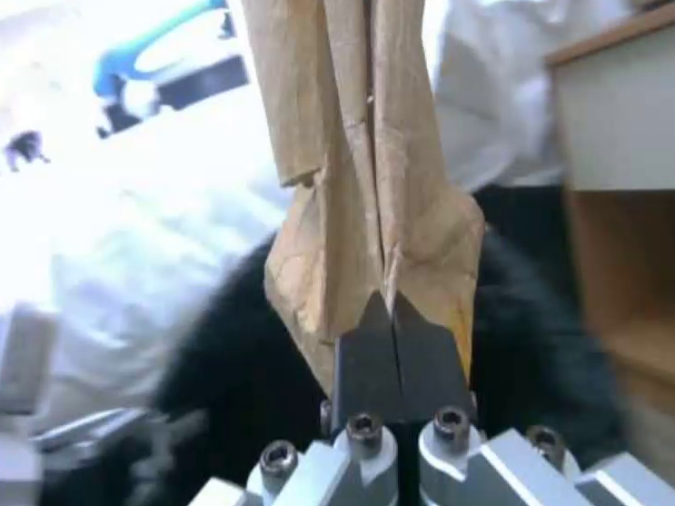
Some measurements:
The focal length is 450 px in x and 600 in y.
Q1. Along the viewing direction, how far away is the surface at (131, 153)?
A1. Roughly 56 centimeters.

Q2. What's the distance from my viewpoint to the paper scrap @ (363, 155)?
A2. Roughly 14 centimeters.

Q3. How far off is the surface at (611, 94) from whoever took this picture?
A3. Roughly 57 centimeters.

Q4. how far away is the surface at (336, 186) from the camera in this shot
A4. Roughly 15 centimeters.

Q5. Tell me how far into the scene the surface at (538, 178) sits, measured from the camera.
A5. Roughly 71 centimeters.

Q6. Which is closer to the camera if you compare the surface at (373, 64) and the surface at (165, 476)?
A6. The surface at (373, 64).

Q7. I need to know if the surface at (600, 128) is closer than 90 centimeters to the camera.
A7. Yes.

